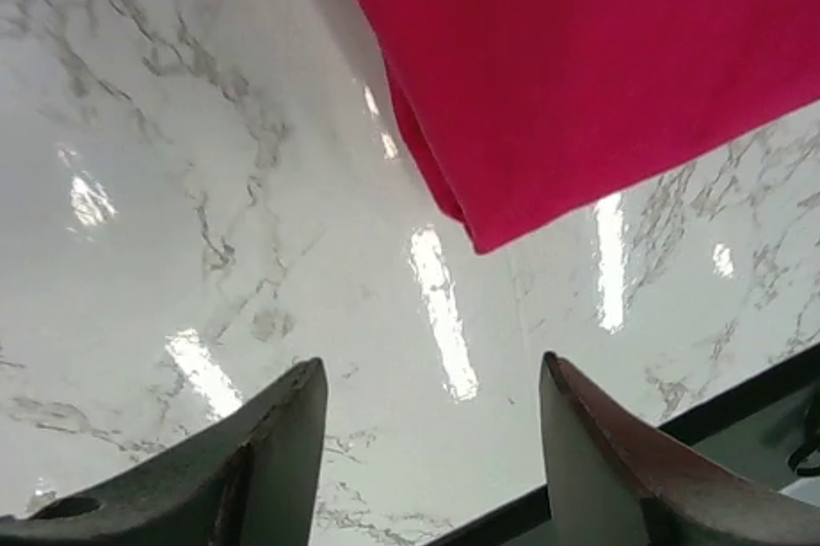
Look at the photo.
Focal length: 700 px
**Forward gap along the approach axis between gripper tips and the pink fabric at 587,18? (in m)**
Something like 0.066 m.

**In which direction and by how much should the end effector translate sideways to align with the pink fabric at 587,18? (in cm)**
Should be 3.6 cm right.

